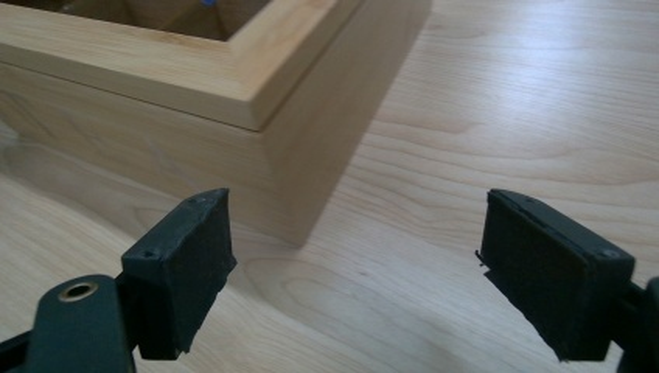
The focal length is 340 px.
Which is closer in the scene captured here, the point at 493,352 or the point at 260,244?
the point at 493,352

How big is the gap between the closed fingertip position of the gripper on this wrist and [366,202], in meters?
0.063

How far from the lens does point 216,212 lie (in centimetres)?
8.3

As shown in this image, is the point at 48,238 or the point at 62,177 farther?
the point at 62,177

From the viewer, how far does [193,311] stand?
72 mm

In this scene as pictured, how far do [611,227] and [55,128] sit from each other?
11.45 inches

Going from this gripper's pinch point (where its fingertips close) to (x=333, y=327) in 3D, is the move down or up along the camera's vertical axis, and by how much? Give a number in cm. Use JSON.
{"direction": "down", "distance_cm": 5.0}

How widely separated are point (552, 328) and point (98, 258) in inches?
7.71

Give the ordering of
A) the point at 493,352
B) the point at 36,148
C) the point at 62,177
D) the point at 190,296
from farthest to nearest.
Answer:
the point at 36,148, the point at 62,177, the point at 493,352, the point at 190,296

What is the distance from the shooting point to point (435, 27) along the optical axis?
10.19 inches

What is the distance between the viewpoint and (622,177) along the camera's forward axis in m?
0.165

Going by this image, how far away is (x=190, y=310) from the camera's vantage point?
71mm

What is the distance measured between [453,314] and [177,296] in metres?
0.113

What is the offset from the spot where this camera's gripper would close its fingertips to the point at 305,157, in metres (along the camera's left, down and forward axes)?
(0.018, -0.020, 0.027)

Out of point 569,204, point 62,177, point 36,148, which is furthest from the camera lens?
point 36,148

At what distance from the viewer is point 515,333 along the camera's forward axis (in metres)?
0.131

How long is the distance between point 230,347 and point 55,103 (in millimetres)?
143

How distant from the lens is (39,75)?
0.145m

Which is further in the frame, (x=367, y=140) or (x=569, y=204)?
(x=367, y=140)

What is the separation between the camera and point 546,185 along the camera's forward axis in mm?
167

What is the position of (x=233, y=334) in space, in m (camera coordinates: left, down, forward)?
(0.040, 0.063, 0.143)

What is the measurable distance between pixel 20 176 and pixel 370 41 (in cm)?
24.0

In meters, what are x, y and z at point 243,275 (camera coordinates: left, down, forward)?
(0.040, 0.041, 0.158)

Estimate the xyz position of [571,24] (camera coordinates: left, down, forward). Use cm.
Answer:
(-17.5, -11.8, 24.1)

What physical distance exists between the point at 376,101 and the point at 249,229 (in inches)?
4.25

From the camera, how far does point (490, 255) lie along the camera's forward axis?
92 mm

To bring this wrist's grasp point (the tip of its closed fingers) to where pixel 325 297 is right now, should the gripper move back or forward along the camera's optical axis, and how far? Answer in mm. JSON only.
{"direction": "forward", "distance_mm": 35}
